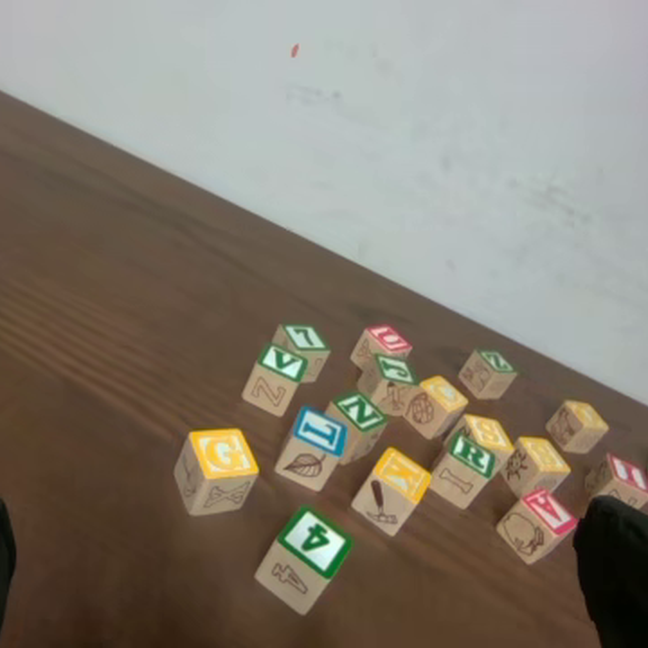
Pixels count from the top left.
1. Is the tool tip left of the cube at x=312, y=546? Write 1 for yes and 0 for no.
1
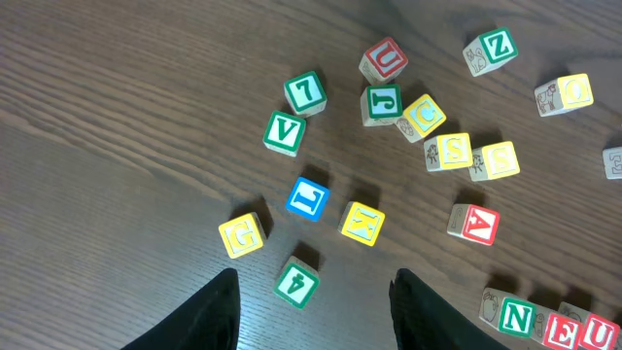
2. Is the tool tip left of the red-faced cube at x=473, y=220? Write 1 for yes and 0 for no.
1
